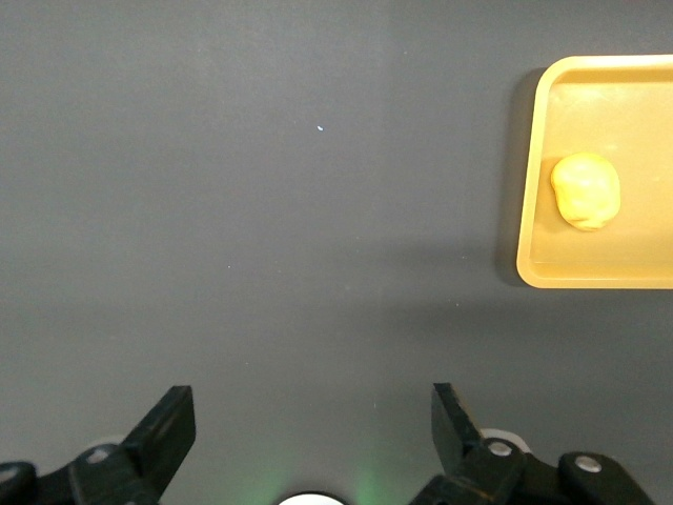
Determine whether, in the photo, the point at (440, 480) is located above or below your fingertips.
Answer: Below
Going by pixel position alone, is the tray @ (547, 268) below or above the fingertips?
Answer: Above
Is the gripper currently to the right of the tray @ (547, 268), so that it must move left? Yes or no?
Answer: No
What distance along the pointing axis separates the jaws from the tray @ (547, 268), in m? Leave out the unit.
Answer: 0.353
